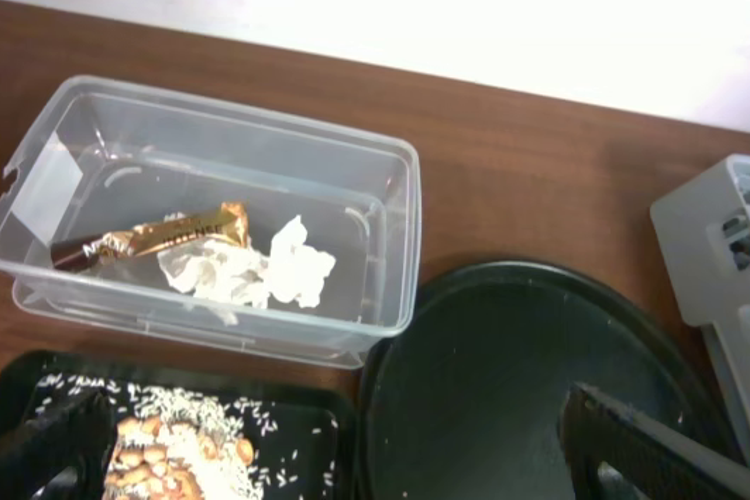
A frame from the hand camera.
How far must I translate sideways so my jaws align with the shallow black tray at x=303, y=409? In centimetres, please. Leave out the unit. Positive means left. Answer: +3.2
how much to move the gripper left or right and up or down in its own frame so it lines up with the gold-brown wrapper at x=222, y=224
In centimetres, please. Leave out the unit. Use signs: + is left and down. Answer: [+10.5, +8.7]
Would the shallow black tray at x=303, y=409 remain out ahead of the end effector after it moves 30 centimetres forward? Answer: No
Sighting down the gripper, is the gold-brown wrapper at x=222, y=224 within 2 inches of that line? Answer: No
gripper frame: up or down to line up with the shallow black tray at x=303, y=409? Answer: down
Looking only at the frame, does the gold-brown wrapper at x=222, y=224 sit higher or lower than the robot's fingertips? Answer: Higher
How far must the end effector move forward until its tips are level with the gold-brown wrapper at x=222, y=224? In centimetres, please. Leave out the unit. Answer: 30.1
